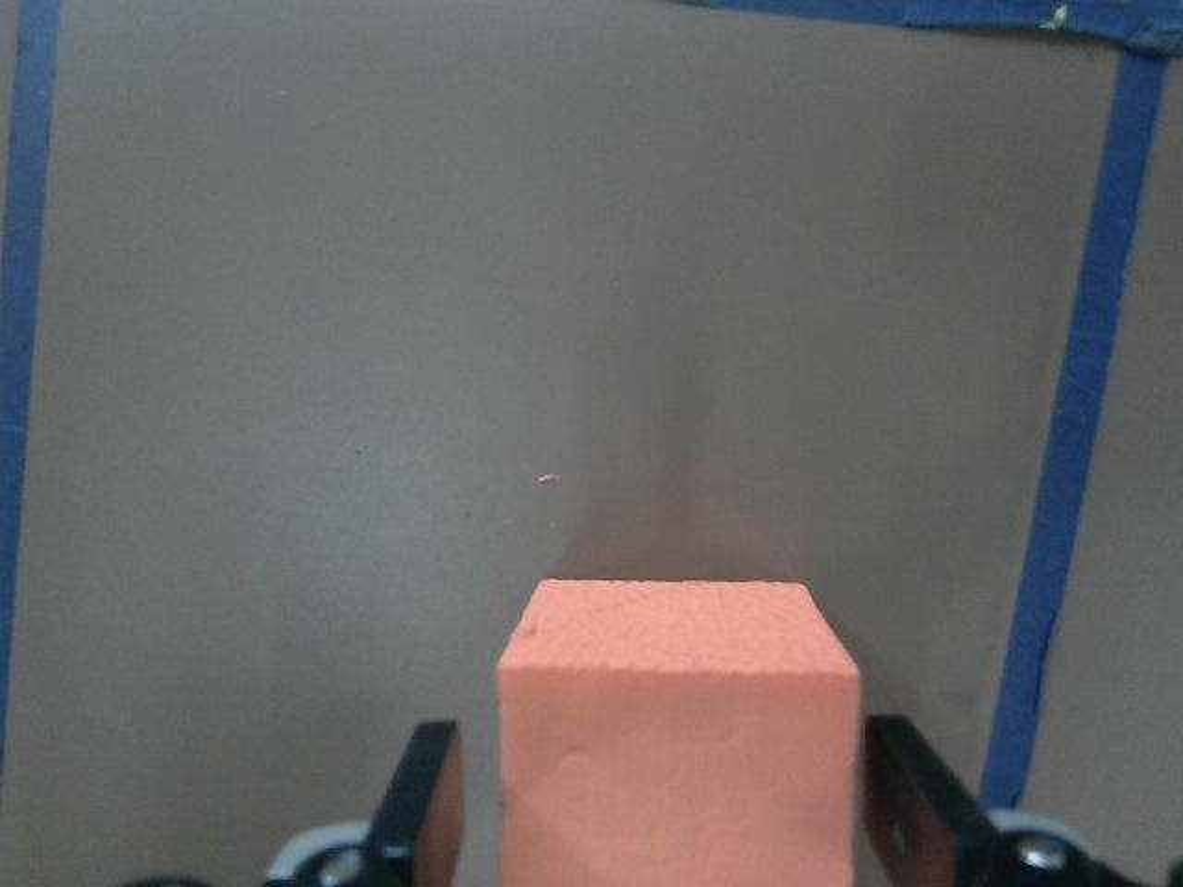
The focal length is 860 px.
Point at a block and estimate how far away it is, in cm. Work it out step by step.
Location: (679, 716)
Endpoints: (501, 733), (858, 733)
Size in the image = 858 - 501 = 357 px
True size ≈ 5.6 cm
Distance from the camera = focal length · true size / size in the image = 860 · 5.6 / 357 = 13.5 cm
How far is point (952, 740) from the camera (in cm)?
19.3
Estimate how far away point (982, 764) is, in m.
0.19
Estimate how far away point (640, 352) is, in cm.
19.2
